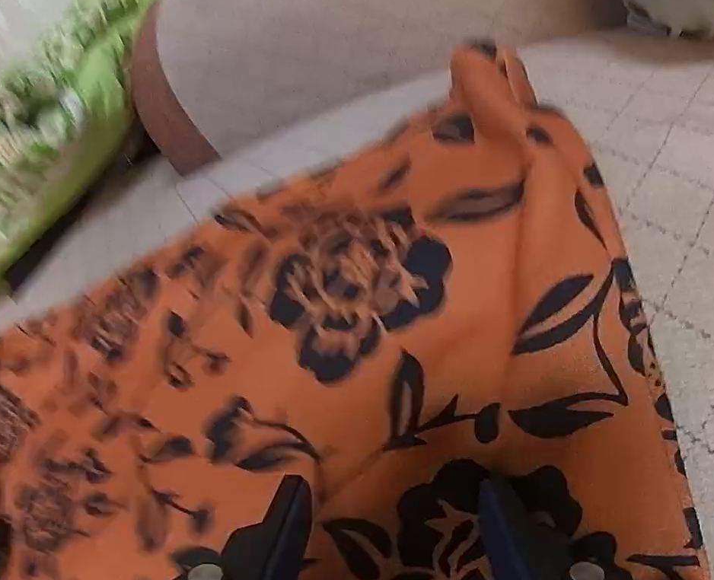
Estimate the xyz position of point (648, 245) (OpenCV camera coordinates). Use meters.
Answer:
(0.111, -0.021, 0.155)

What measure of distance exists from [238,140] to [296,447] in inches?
15.37

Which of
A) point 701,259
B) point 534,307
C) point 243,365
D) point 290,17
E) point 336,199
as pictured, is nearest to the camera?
point 534,307

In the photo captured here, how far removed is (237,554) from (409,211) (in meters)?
0.13

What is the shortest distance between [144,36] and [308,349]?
19.31 inches

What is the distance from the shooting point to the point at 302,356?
169mm

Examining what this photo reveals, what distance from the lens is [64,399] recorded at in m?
0.25

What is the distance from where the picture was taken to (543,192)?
0.13 m

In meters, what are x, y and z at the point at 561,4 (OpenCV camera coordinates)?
(0.156, -0.238, 0.303)

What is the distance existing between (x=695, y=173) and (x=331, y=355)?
0.17 meters

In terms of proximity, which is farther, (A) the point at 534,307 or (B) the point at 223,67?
(B) the point at 223,67

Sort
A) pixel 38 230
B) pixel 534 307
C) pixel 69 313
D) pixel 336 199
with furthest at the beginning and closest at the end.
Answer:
pixel 38 230 > pixel 69 313 > pixel 336 199 > pixel 534 307

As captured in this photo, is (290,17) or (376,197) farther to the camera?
(290,17)

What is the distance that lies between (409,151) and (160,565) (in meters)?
0.20

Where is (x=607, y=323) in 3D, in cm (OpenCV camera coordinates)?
(6.1, 0.7, 10.3)

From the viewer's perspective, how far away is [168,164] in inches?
21.65

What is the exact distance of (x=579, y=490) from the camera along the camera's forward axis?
0.287 ft

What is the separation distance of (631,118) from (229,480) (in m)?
0.25

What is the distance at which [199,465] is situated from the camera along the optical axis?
163 millimetres

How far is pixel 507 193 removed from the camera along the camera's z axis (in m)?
0.15

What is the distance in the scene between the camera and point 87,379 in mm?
252

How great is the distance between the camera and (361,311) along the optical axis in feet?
0.54

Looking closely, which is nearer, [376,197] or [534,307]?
[534,307]
